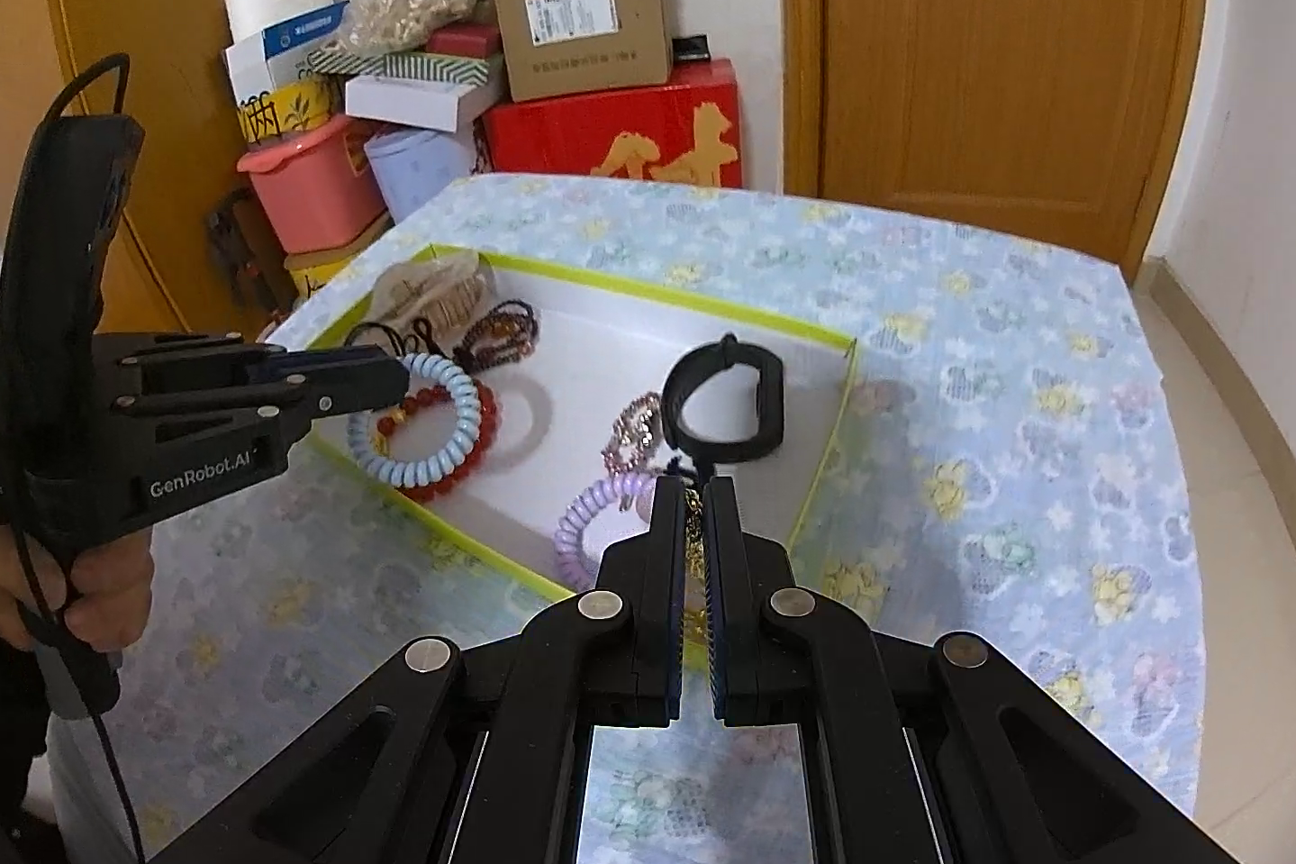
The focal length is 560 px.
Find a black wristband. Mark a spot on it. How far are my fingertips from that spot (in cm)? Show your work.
Where the fingertips would meet: at (693, 507), depth ≈ 12.9 cm
Black wristband: at (765, 399), depth ≈ 23.6 cm
Forward = object depth - fingertip depth = 23.6 - 12.9 = 10.7 cm
Right of the fingertips ≈ 3.2 cm
Down from the fingertips ≈ -1.7 cm
Distance = √(forward² + right² + down²) = √(10.7² + 3.2² + (-1.7)²) = 11.3 cm
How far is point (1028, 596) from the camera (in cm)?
17.0
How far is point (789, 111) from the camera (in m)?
0.908
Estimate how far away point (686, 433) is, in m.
0.226
